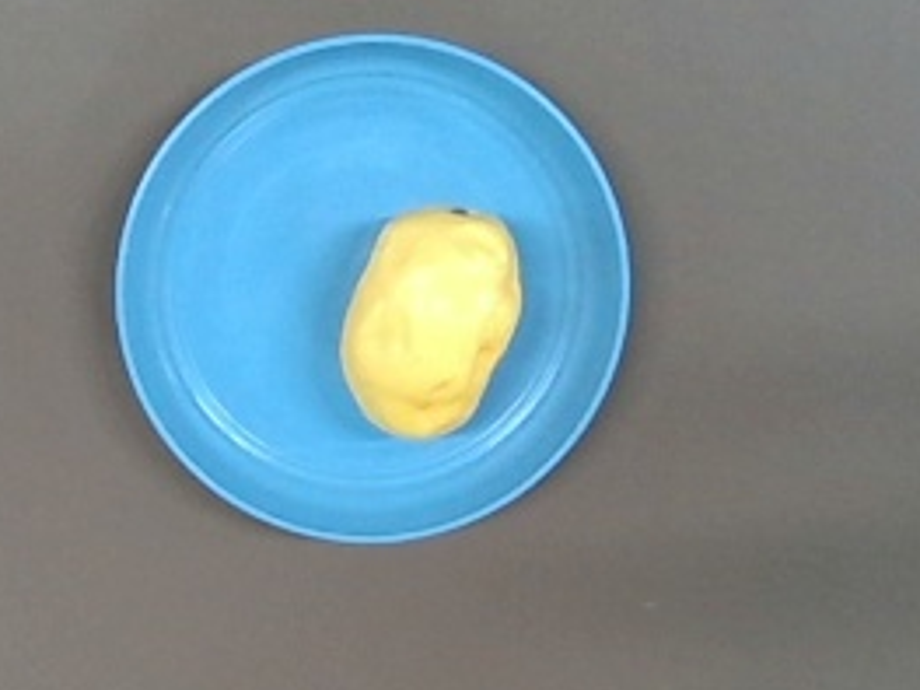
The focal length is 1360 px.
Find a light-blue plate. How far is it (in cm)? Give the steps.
Pixel: (267, 197)
Edges: (117, 288), (627, 288)
Size in the image = 627 − 117 = 510 px
Real size ≈ 19.8 cm
Depth = focal length × real size / size in the image = 1360 × 19.8 / 510 = 52.8 cm
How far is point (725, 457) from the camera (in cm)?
55.8
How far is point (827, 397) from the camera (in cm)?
55.0
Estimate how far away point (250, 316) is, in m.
0.543
